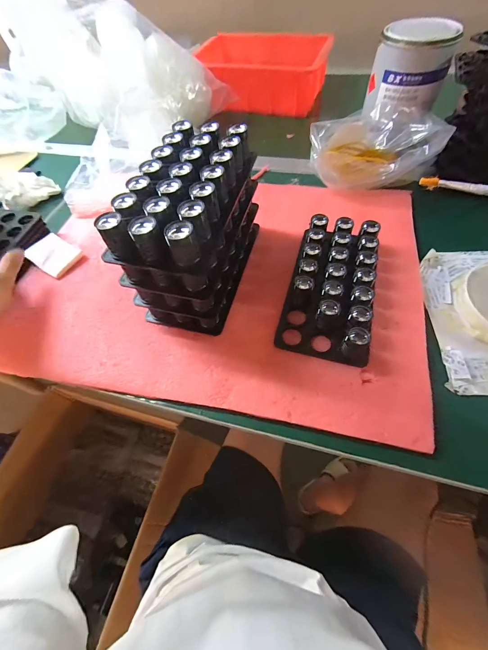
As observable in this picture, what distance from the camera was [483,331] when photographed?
0.973 ft

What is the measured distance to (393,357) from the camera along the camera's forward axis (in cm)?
28.5

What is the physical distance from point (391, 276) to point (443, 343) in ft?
0.319

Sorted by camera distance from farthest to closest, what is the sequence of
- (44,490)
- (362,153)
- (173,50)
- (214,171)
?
1. (44,490)
2. (173,50)
3. (362,153)
4. (214,171)

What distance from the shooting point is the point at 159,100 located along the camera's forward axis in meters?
0.478

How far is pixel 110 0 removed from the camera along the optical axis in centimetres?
48.4

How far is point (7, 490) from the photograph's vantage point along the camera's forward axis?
68.0 centimetres

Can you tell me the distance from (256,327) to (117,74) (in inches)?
21.37

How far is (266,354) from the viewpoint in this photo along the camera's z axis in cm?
29.9

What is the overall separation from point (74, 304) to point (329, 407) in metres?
0.339

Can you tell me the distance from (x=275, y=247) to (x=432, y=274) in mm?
206

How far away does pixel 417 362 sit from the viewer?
280 millimetres

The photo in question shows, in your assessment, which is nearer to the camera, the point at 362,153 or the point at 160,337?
the point at 160,337

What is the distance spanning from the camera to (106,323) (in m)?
0.338

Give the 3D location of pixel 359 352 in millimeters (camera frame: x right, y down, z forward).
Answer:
(123, 29, 290)

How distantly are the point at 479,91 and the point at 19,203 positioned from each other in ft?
2.279

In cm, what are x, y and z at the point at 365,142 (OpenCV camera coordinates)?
(19.0, -28.5, 42.4)

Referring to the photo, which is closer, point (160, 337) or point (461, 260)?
point (160, 337)

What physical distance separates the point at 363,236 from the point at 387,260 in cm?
4.9

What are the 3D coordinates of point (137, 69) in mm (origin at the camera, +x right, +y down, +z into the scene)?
(-187, -447, 477)

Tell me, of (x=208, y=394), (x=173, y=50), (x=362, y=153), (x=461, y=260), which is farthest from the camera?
(x=173, y=50)

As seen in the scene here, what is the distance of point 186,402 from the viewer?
283mm
